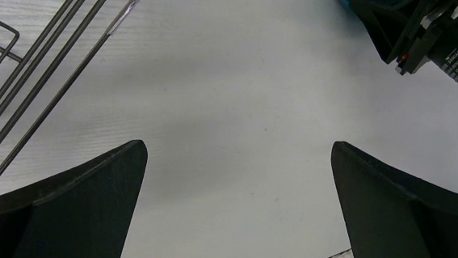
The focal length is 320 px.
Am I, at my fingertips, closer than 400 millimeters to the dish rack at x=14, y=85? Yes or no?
yes
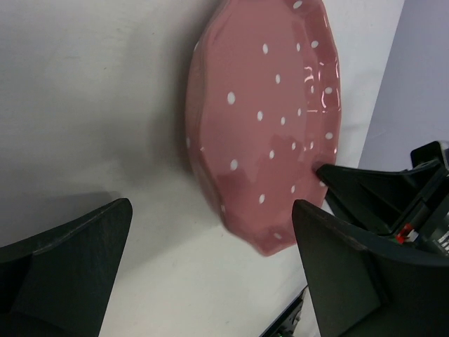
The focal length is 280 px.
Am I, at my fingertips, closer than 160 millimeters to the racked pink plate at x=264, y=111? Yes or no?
yes
